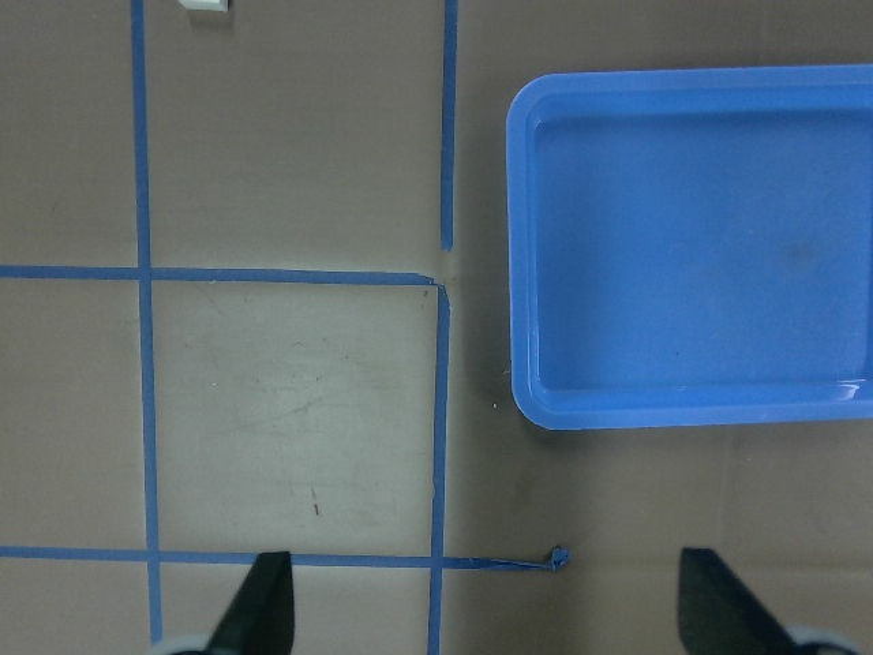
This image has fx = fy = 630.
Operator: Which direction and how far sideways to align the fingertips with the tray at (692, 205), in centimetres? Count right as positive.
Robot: 18
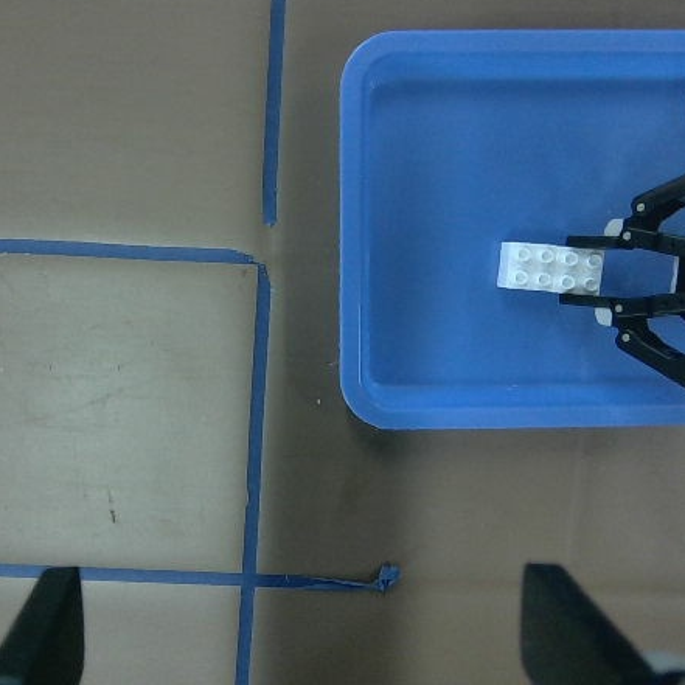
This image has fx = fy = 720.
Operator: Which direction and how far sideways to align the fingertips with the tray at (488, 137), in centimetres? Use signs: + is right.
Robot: 15
